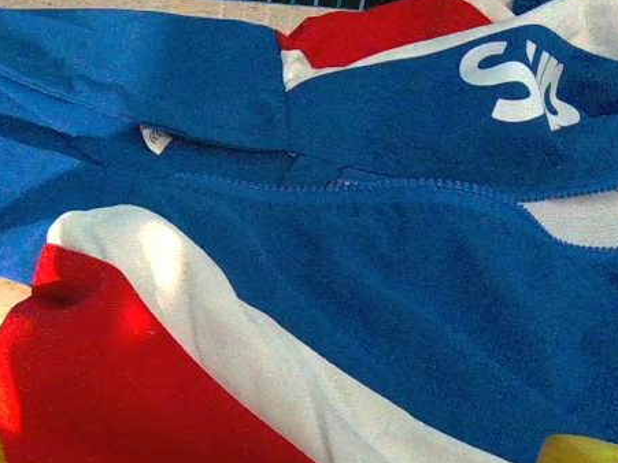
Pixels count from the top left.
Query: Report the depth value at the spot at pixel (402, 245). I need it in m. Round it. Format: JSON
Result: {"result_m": 0.21}
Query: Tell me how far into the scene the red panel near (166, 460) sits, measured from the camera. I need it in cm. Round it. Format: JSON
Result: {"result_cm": 14}
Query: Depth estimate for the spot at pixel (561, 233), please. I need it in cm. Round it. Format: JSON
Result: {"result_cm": 25}
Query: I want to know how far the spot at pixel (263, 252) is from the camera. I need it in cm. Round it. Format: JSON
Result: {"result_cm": 20}
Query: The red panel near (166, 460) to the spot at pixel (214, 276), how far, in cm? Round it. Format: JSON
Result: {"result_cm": 5}
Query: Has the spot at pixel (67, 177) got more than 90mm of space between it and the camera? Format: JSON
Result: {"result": true}
